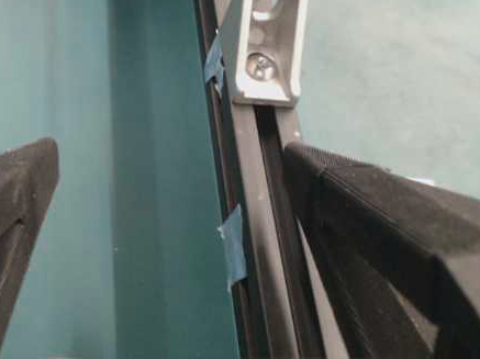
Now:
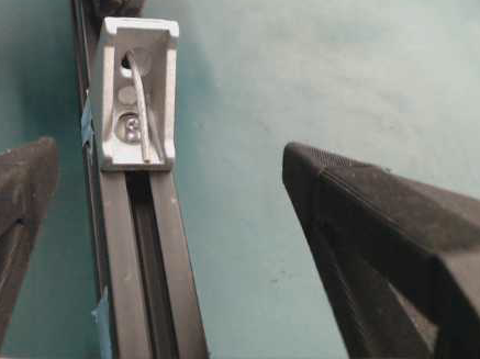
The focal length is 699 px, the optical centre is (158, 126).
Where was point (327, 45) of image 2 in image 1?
[421, 5]
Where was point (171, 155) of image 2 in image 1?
[297, 93]
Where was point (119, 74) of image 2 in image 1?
[252, 15]
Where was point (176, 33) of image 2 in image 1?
out of view
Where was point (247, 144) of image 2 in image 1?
[345, 93]
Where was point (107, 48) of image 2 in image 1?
out of view
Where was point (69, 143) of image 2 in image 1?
[183, 79]
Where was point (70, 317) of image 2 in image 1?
[189, 234]
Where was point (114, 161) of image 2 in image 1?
[246, 95]
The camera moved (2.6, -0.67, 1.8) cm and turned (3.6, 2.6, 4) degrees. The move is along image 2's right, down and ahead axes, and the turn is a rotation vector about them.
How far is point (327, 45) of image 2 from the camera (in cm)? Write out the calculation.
In image 1: (421, 5)
Lens distortion: small
Without the rotation = (421, 5) rotated by (-3.6, -2.6, -4) degrees = (376, 35)
Shift in x = 376 − 327 = 49 px
Pixels from centre = 376 − 158 = 218 px
Depth = (focal length × move right − pixels from centre × move ahead) ÷ shift = (699 × 2.6 − 218 × 1.8) ÷ 49 = (1817.4 − 392.4) ÷ 49 = 1425 ÷ 49 = 29.1 cm
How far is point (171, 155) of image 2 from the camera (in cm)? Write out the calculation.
In image 1: (297, 93)
Lens distortion: small
Without the rotation = (297, 93) rotated by (-3.6, -2.6, -4) degrees = (263, 129)
Shift in x = 263 − 171 = 92 px
Pixels from centre = 263 − 158 = 105 px
Depth = (focal length × move right − pixels from centre × move ahead) ÷ shift = (699 × 2.6 − 105 × 1.8) ÷ 92 = (1817.4 − 189) ÷ 92 = 1628.4 ÷ 92 = 17.7 cm
